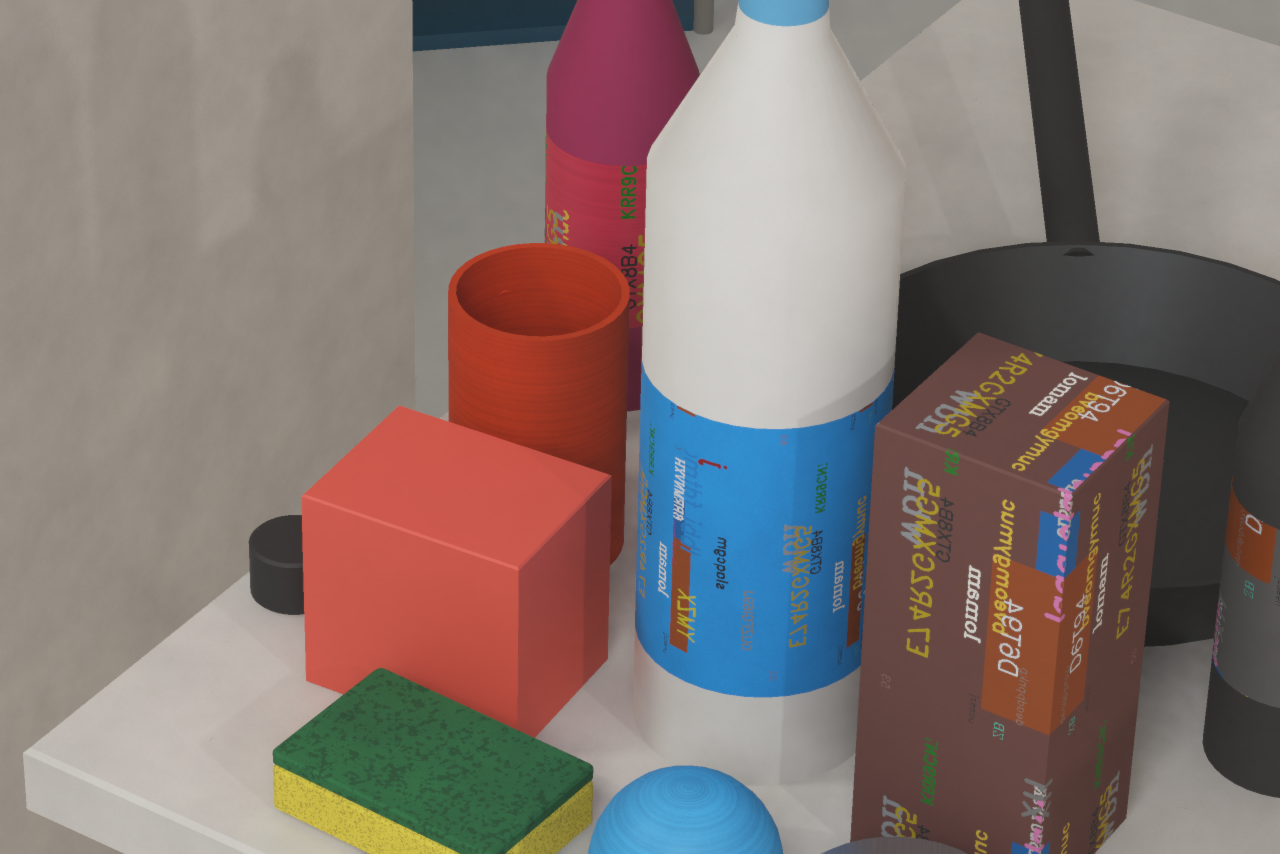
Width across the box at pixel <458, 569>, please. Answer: Maybe 0.4 ft.
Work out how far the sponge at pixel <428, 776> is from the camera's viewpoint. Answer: Its depth is about 5.3 ft.
